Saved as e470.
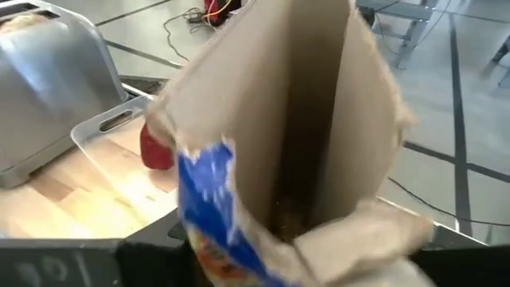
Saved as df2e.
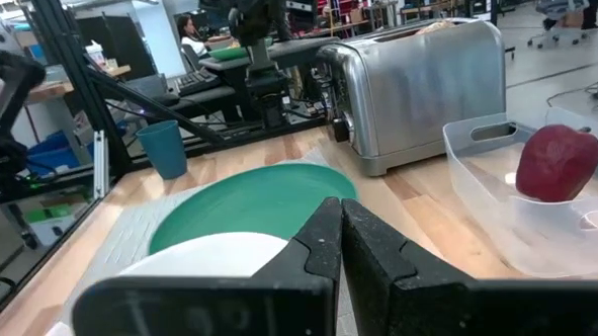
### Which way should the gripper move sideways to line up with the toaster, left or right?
Right

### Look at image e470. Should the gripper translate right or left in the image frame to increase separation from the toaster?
Right

